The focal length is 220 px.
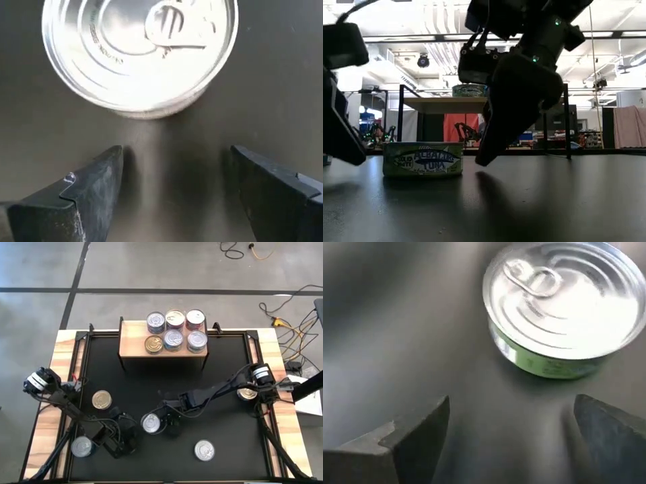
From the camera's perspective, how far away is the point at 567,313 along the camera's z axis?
11.0 centimetres

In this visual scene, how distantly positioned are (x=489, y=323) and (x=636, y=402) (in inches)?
3.89

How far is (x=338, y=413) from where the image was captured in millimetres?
136

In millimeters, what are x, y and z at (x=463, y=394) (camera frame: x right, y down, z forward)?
(-12, 19, 133)

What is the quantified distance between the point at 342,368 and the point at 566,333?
143mm

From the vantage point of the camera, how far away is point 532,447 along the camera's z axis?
0.117 meters

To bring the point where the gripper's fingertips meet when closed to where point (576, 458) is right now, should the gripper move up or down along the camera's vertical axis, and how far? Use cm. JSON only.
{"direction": "down", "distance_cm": 3.1}

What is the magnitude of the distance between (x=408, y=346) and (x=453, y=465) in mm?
82

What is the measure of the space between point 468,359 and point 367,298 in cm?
9.7

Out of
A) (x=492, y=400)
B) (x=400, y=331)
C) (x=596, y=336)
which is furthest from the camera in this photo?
(x=400, y=331)

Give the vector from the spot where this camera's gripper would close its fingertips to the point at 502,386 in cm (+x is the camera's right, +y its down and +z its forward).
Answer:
(-0.4, -0.6, 2.3)

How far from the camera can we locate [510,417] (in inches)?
4.90

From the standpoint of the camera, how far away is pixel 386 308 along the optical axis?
0.165m

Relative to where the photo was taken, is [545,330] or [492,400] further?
[492,400]

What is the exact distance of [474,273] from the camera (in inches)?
6.68

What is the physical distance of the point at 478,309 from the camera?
0.512 feet

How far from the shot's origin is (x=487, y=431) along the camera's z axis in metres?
0.123

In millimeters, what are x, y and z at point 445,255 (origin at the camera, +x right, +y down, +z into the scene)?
(-32, -88, 180)

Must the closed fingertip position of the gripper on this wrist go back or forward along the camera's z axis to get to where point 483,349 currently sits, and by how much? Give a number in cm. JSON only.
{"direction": "forward", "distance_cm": 3.4}

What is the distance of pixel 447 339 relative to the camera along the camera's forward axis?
0.149m

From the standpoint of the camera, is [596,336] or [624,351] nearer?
[596,336]

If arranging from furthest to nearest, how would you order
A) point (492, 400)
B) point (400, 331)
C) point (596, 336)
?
point (400, 331)
point (492, 400)
point (596, 336)

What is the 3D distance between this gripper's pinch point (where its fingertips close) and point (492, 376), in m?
0.030

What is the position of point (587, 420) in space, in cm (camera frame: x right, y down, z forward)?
(4.5, 2.5, 9.2)

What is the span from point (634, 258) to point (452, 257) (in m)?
0.141

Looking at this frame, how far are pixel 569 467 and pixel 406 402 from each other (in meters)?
0.100

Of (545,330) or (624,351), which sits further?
(624,351)
